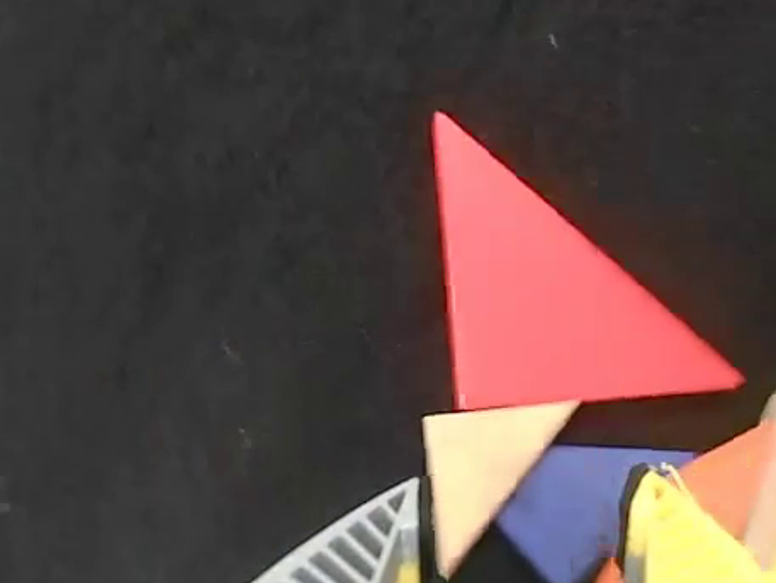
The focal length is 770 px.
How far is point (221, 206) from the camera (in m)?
0.174
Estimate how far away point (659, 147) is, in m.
0.187
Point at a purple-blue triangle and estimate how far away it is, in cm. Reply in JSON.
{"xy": [562, 517], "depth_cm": 17.7}
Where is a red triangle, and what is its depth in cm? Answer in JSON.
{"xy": [551, 322], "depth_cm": 17.4}
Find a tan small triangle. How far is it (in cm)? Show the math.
Pixel: (479, 452)
Endpoints: (423, 422), (513, 491)
Size in pixels = √((513 − 423)² + (491 − 422)²) = 113 px
Real size ≈ 2.5 cm
Depth = focal length × real size ÷ size in pixels = 770 × 2.5 ÷ 113 = 17.0 cm
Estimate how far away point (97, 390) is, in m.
0.171
